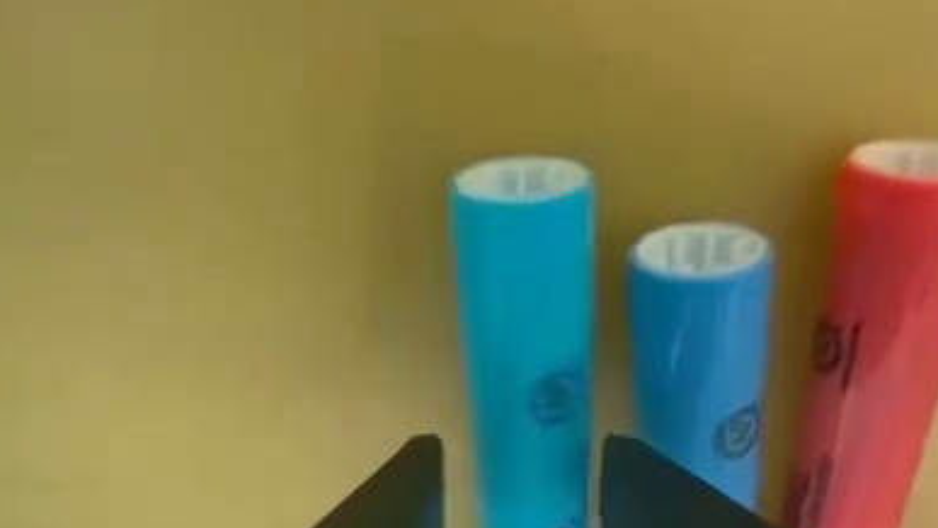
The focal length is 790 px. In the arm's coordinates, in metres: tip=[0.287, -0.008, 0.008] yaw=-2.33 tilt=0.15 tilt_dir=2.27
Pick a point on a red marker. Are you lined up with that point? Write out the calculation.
Red marker: pixel (895, 345)
Going straight down, the gripper lands at: (525, 470)
Offset right in the image ≈ 0.049 m
Offset up in the image ≈ 0.019 m
Image right, in the arm's axes = (cos(yaw), sin(yaw)) = (cos(-2.33), sin(-2.33)) = (-0.688, -0.725)
Image up, in the arm's axes = (-sin(yaw), cos(yaw)) = (0.725, -0.688)
Move = offset right * image right + offset up * image up = 0.049 * (-0.688, -0.725) + 0.019 * (0.725, -0.688) = (-0.020, -0.049) m
New position = tip + move = (0.287, -0.008) + (-0.020, -0.049) = (0.267, -0.057) m
Length of the move = sqrt((-0.020)^2 + (-0.049)^2) = 0.053 m
Lined up (within 0.02 m)? 0.053 >= 0.02, so no
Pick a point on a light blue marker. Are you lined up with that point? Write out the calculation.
Light blue marker: pixel (524, 466)
Going straight down, the gripper lands at: (525, 470)
Offset right in the image ≈ 0.000 m
Offset up in the image ≈ 0.001 m
Image right, in the arm's axes = (cos(yaw), sin(yaw)) = (cos(-2.33), sin(-2.33)) = (-0.688, -0.725)
Image up, in the arm's axes = (-sin(yaw), cos(yaw)) = (0.725, -0.688)
Move = offset right * image right + offset up * image up = 0.000 * (-0.688, -0.725) + 0.001 * (0.725, -0.688) = (0.001, -0.001) m
New position = tip + move = (0.287, -0.008) + (0.001, -0.001) = (0.288, -0.009) m
Length of the move = sqrt(0.001^2 + (-0.001)^2) = 0.001 m
Lined up (within 0.02 m)? 0.001 < 0.02, so yes
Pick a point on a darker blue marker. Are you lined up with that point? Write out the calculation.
Darker blue marker: pixel (704, 357)
Going straight down, the gripper lands at: (525, 470)
Offset right in the image ≈ 0.022 m
Offset up in the image ≈ 0.017 m
Image right, in the arm's axes = (cos(yaw), sin(yaw)) = (cos(-2.33), sin(-2.33)) = (-0.688, -0.725)
Image up, in the arm's axes = (-sin(yaw), cos(yaw)) = (0.725, -0.688)
Move = offset right * image right + offset up * image up = 0.022 * (-0.688, -0.725) + 0.017 * (0.725, -0.688) = (-0.003, -0.028) m
New position = tip + move = (0.287, -0.008) + (-0.003, -0.028) = (0.284, -0.036) m
Length of the move = sqrt((-0.003)^2 + (-0.028)^2) = 0.028 m
Lined up (within 0.02 m)? 0.028 >= 0.02, so no
